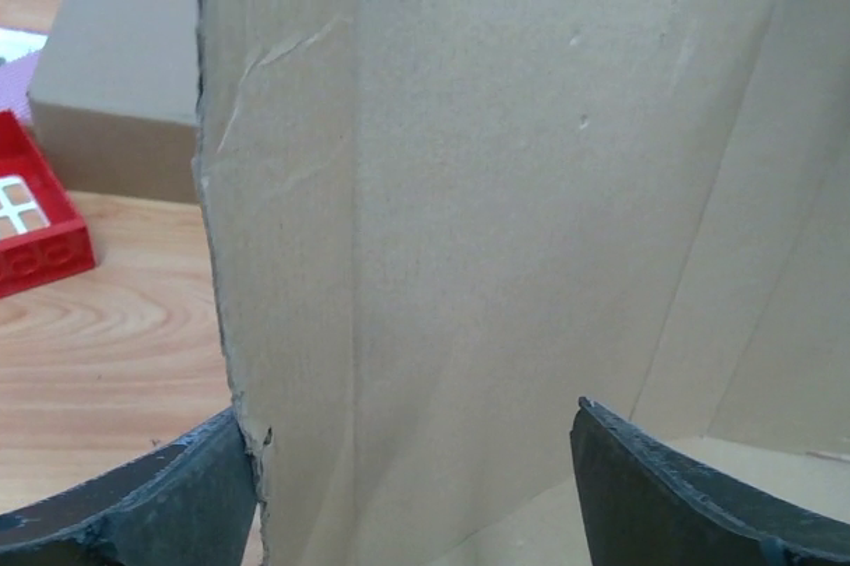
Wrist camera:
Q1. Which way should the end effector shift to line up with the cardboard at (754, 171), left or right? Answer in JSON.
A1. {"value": "right"}

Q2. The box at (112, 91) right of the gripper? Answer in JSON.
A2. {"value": false}

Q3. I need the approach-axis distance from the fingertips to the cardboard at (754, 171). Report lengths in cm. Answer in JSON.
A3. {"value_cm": 14.3}

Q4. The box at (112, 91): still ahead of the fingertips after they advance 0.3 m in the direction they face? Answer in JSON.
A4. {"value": false}

